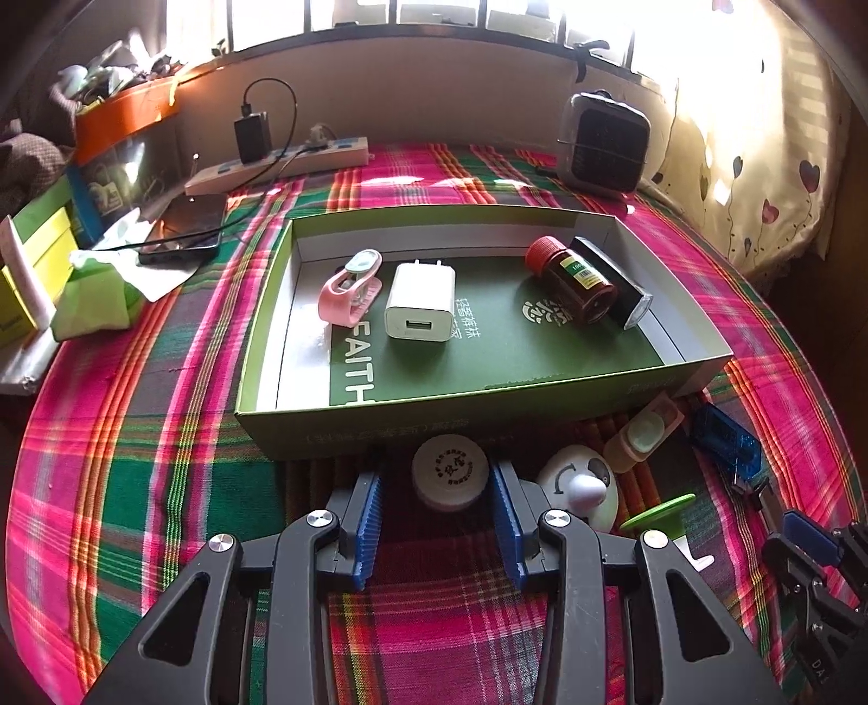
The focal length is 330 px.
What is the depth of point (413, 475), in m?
0.111
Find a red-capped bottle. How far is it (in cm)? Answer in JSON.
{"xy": [583, 289], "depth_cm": 16.3}
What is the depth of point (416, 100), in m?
0.407
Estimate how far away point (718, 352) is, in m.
0.142
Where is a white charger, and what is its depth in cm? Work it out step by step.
Pixel: (420, 307)
Opposite edges: (388, 297), (453, 302)
Apparent size = √((453 - 388)² + (302 - 297)²) = 65 px
Physical size ≈ 3.1 cm
Depth = focal length × physical size / apparent size = 330 × 3.1 / 65 = 15.7 cm
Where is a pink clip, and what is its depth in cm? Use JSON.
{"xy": [348, 294], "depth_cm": 15.5}
